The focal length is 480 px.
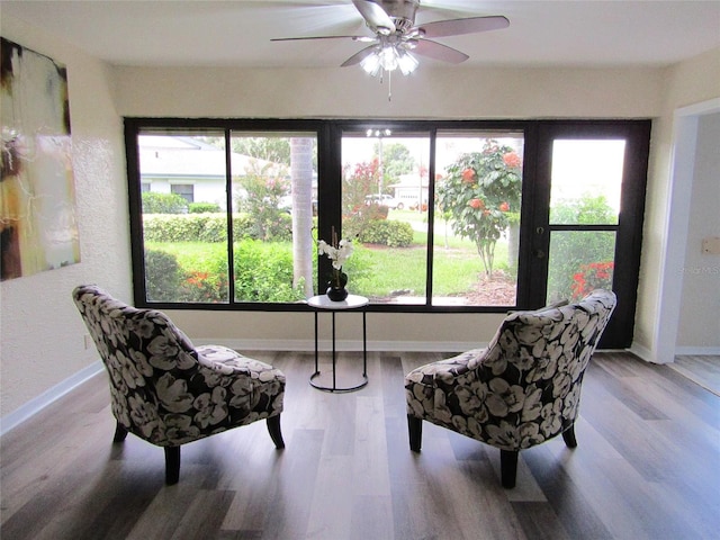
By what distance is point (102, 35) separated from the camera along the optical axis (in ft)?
11.0

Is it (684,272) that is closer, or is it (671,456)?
(671,456)

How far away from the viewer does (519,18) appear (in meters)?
2.94

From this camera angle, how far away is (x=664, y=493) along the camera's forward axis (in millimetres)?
2387

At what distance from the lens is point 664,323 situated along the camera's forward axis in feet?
13.9

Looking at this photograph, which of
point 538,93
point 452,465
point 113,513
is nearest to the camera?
point 113,513

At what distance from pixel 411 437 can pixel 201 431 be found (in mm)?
1170

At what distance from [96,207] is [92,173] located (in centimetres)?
27

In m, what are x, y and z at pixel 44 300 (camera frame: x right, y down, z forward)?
(-2.18, 0.21, 3.31)

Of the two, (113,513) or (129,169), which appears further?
(129,169)

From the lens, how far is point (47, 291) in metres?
3.34

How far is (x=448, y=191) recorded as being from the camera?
447cm

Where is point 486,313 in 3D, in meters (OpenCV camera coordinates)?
(1.22, 0.42, 4.61)

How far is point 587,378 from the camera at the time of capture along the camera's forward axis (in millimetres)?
3930

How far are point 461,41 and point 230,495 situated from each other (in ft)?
10.7

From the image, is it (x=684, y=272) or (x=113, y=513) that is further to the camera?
(x=684, y=272)

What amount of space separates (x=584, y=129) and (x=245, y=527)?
4.17 m

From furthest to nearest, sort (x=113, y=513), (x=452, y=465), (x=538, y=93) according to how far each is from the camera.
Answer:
(x=538, y=93), (x=452, y=465), (x=113, y=513)

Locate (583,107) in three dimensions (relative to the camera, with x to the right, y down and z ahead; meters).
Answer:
(1.98, -1.44, 4.23)

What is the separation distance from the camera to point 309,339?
463 cm

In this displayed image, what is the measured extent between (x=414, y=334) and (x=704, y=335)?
272cm

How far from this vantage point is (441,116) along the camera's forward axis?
4281 millimetres

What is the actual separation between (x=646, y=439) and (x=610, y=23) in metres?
2.59
